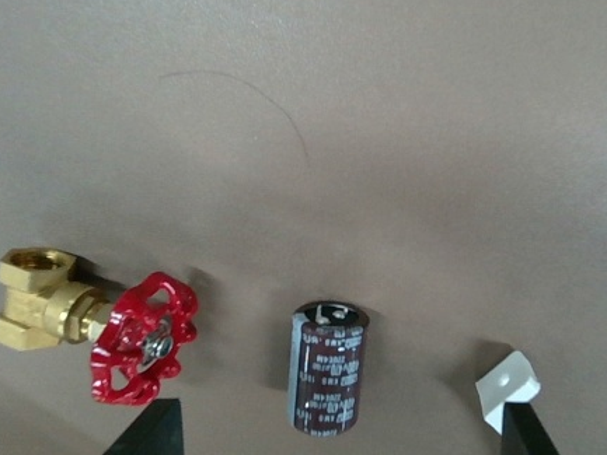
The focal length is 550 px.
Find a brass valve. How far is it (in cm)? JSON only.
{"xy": [52, 310], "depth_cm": 20.2}
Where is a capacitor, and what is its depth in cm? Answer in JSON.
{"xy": [330, 331], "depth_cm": 20.3}
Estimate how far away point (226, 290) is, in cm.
22.8
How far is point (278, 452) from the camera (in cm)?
24.8
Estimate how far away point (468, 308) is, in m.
0.23
